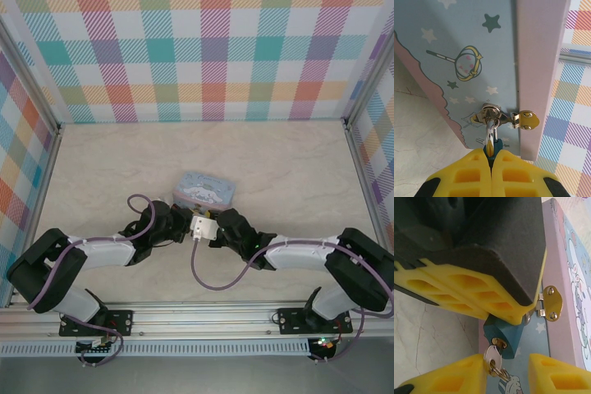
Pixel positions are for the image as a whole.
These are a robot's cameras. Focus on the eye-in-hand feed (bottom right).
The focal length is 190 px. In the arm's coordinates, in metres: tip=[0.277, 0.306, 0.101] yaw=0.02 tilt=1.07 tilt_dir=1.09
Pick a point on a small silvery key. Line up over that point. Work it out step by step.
Small silvery key: pixel (492, 356)
Going straight down, the gripper lands at: (506, 364)
Offset right in the image ≈ -0.010 m
Offset up in the image ≈ 0.003 m
Image right, in the arm's axes = (cos(yaw), sin(yaw)) = (cos(0.02), sin(0.02)) = (1.000, 0.020)
Image up, in the arm's axes = (-sin(yaw), cos(yaw)) = (-0.020, 1.000)
Move = offset right × image right + offset up × image up = -0.010 × (1.000, 0.020) + 0.003 × (-0.020, 1.000) = (-0.010, 0.003) m
Goal = tip + move = (0.277, 0.306) + (-0.010, 0.003) = (0.267, 0.309) m
Length of the move = √((-0.010)² + 0.003²) = 0.010 m
Lined up to begin with (within 0.02 m)? 0.010 < 0.02, so yes
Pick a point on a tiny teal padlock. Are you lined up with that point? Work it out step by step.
Tiny teal padlock: pixel (505, 335)
Going straight down, the gripper lands at: (506, 364)
Offset right in the image ≈ -0.005 m
Offset up in the image ≈ 0.012 m
Image right, in the arm's axes = (cos(yaw), sin(yaw)) = (cos(0.02), sin(0.02)) = (1.000, 0.020)
Image up, in the arm's axes = (-sin(yaw), cos(yaw)) = (-0.020, 1.000)
Move = offset right × image right + offset up × image up = -0.005 × (1.000, 0.020) + 0.012 × (-0.020, 1.000) = (-0.005, 0.012) m
Goal = tip + move = (0.277, 0.306) + (-0.005, 0.012) = (0.272, 0.318) m
Length of the move = √((-0.005)² + 0.012²) = 0.013 m
Lined up (within 0.02 m)? 0.013 < 0.02, so yes
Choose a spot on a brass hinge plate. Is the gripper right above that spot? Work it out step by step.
Brass hinge plate: pixel (551, 302)
Going straight down, the gripper lands at: (506, 364)
Offset right in the image ≈ 0.035 m
Offset up in the image ≈ 0.038 m
Image right, in the arm's axes = (cos(yaw), sin(yaw)) = (cos(0.02), sin(0.02)) = (1.000, 0.020)
Image up, in the arm's axes = (-sin(yaw), cos(yaw)) = (-0.020, 1.000)
Move = offset right × image right + offset up × image up = 0.035 × (1.000, 0.020) + 0.038 × (-0.020, 1.000) = (0.034, 0.039) m
Goal = tip + move = (0.277, 0.306) + (0.034, 0.039) = (0.311, 0.345) m
Length of the move = √(0.034² + 0.039²) = 0.052 m
Lined up (within 0.02 m)? 0.052 ≥ 0.02, so no
